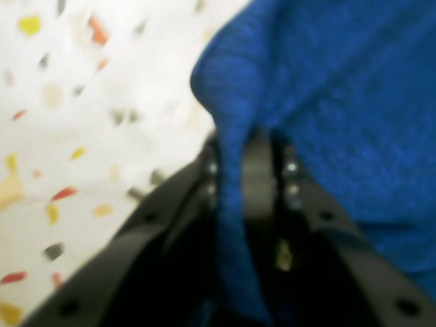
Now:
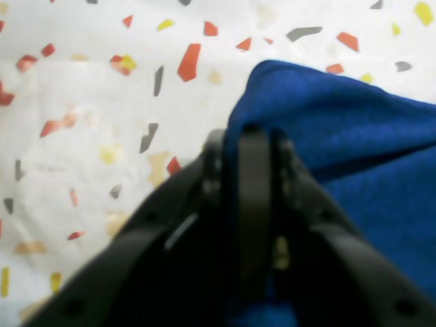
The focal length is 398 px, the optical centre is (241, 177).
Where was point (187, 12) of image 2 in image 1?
out of view
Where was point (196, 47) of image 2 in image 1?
out of view
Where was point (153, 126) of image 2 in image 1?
out of view
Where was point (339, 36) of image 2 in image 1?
out of view
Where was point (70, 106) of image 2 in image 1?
out of view
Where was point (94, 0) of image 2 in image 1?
out of view
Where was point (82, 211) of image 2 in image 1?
[19, 89]
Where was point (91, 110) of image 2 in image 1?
out of view
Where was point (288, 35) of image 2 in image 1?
out of view
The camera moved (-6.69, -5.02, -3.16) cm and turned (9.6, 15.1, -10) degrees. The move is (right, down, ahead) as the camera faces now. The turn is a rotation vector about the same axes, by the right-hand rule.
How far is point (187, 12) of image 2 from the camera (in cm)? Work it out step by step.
Match in image 1: out of view, so can't triangulate
Depth by eye: about 20.8 cm
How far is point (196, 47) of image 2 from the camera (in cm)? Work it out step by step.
Match in image 1: out of view, so can't triangulate
Depth by eye: about 20.6 cm
